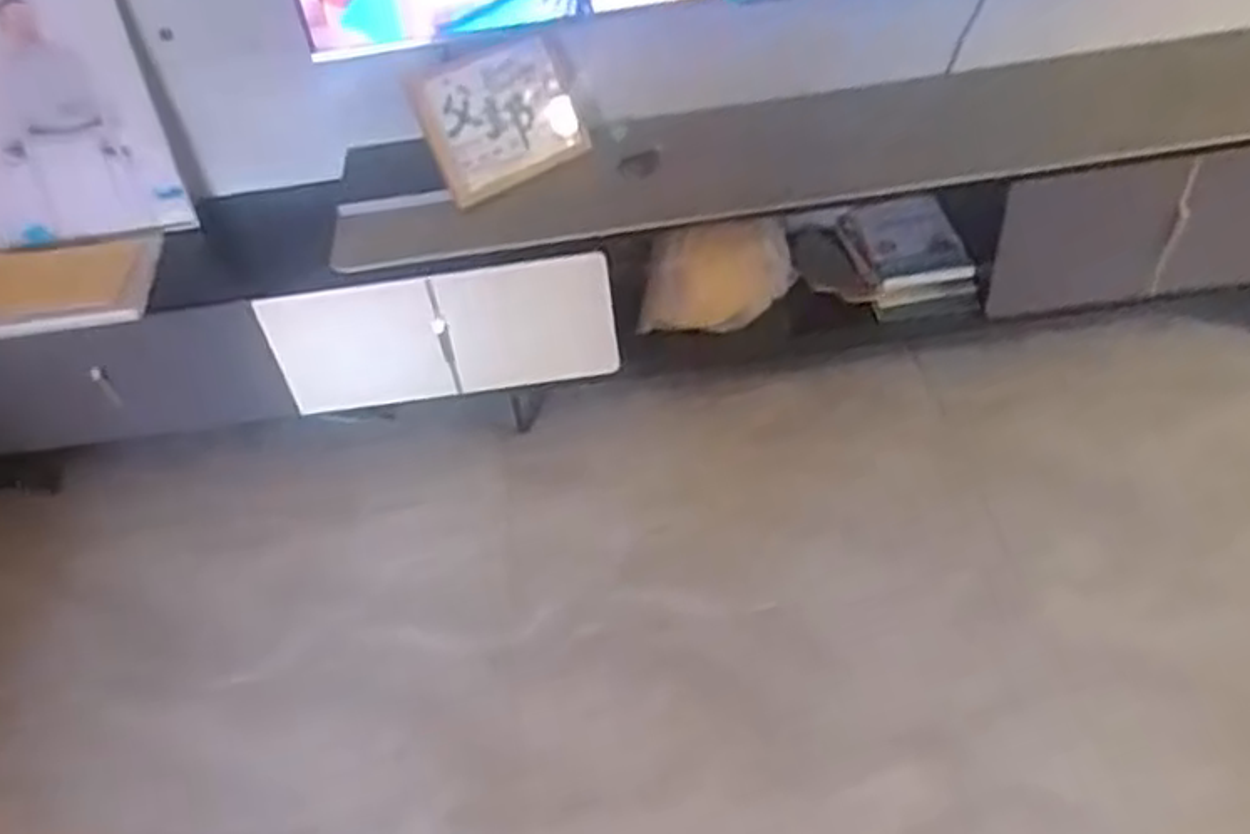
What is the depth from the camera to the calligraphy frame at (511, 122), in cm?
167.5
